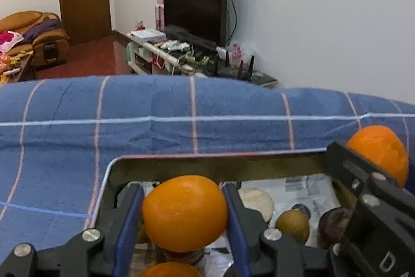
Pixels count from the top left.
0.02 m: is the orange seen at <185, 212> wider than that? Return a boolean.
True

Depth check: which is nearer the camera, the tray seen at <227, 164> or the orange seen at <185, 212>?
The orange.

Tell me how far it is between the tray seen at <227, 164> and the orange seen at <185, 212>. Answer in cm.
8.8 cm.

